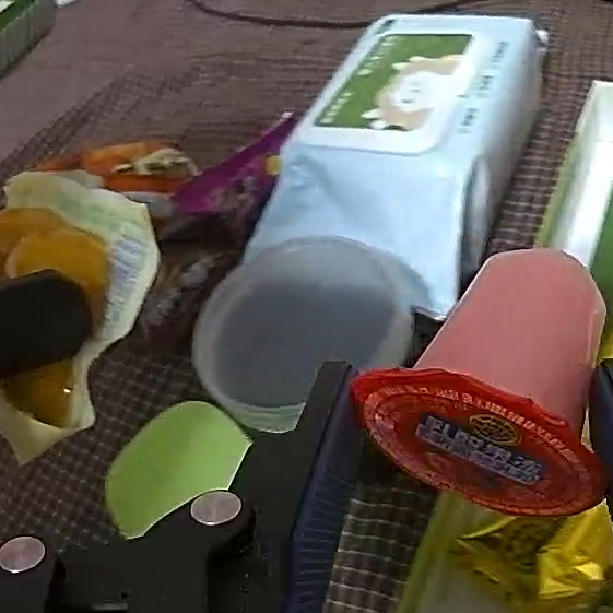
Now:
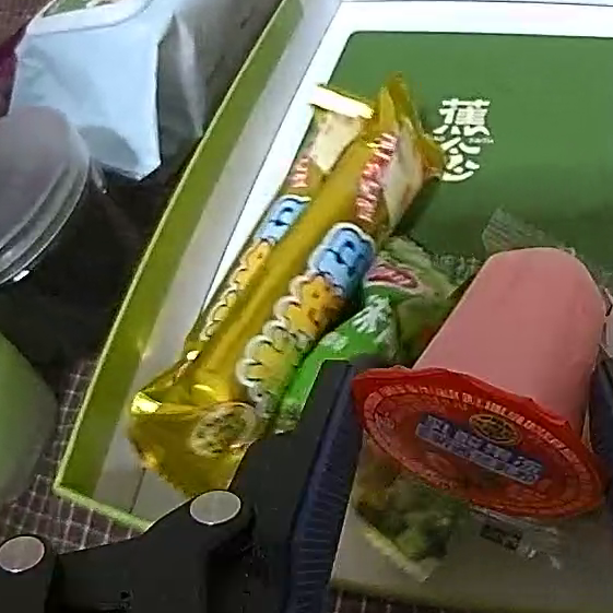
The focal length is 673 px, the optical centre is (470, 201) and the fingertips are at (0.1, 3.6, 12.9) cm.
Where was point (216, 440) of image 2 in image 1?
[579, 610]
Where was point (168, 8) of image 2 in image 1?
[468, 146]
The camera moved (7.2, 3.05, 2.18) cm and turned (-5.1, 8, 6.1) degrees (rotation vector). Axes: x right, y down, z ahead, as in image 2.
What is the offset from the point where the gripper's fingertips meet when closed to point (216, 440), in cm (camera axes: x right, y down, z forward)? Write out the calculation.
Same point in image 1: (579, 610)
Lens distortion: too large to triangulate
Depth by eye ≈ 13.8 cm
Right of the camera ≈ -5.7 cm
Down from the camera ≈ 5.4 cm
Offset = (right, down, depth) - fingertips = (-5.7, 5.4, 13.8) - (0.1, 3.6, 12.9) = (-5.8, 1.8, 0.9) cm
Between the fingers? no
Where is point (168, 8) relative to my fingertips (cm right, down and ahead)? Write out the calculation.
Same point in image 1: (468, 146)
Lens distortion: too large to triangulate
Depth by eye ≈ 22.2 cm
Right of the camera ≈ -11.0 cm
Down from the camera ≈ -7.1 cm
Offset = (right, down, depth) - fingertips = (-11.0, -7.1, 22.2) - (0.1, 3.6, 12.9) = (-11.1, -10.7, 9.3) cm
Between the fingers? no
